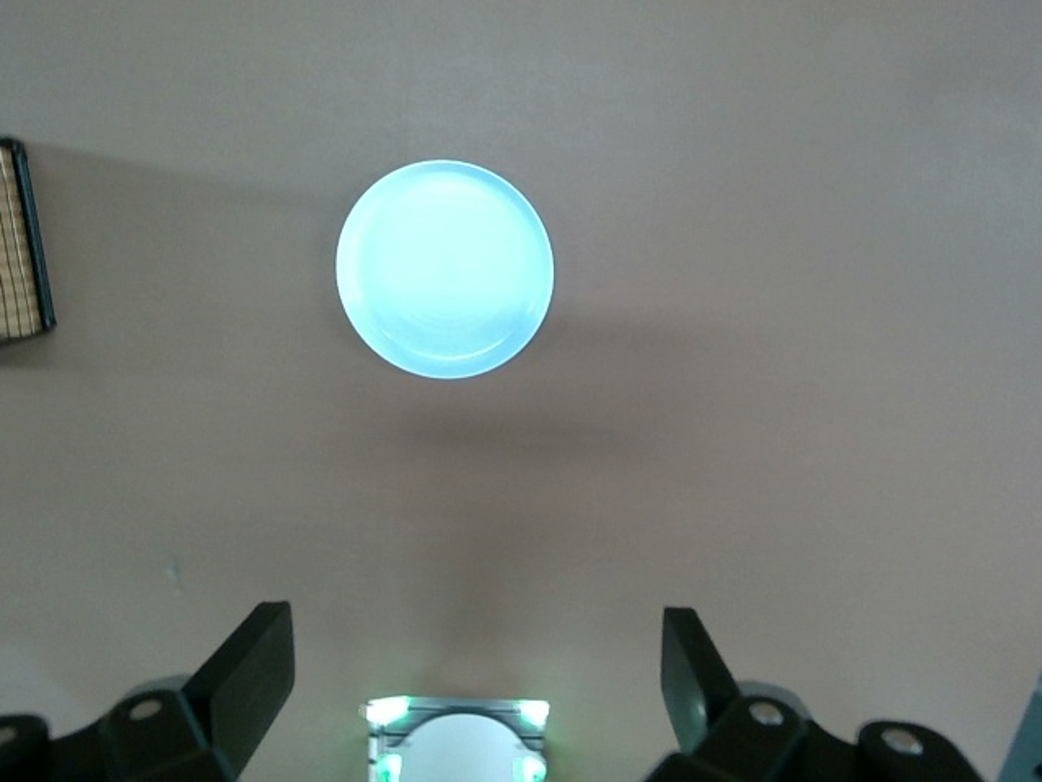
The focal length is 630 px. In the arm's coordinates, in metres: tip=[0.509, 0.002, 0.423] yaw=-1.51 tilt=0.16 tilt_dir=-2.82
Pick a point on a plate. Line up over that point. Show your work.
Plate: pixel (443, 251)
Where the gripper would land: (487, 332)
Offset right in the image ~ -0.037 m
Offset up in the image ~ 0.071 m
Image right, in the arm's axes = (cos(yaw), sin(yaw)) = (cos(-1.51), sin(-1.51)) = (0.061, -0.998)
Image up, in the arm's axes = (-sin(yaw), cos(yaw)) = (0.998, 0.061)
Move = offset right * image right + offset up * image up = -0.037 * (0.061, -0.998) + 0.071 * (0.998, 0.061) = (0.069, 0.041) m
Goal = tip + move = (0.509, 0.002) + (0.069, 0.041) = (0.578, 0.043) m
Distance to move = sqrt(0.069**2 + 0.041**2) = 0.080 m
Lined up already (within 0.02 m)? 0.080 >= 0.02, so no
